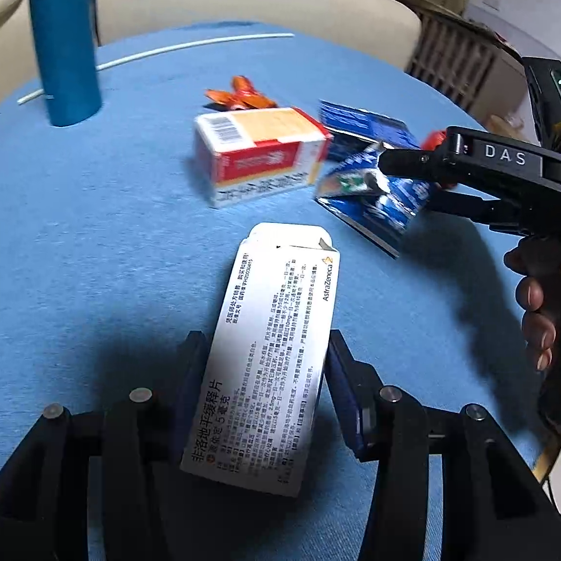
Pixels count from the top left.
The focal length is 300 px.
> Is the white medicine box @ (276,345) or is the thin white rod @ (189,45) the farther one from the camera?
The thin white rod.
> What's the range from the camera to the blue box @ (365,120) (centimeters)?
About 22.2 centimeters from the camera.
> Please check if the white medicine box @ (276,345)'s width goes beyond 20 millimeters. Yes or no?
Yes.
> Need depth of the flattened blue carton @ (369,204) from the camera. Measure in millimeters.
Roughly 188 millimeters from the viewpoint.
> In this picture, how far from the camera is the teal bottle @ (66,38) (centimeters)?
About 17.3 centimeters.
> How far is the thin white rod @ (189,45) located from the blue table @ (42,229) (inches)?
About 16.1 inches apart.
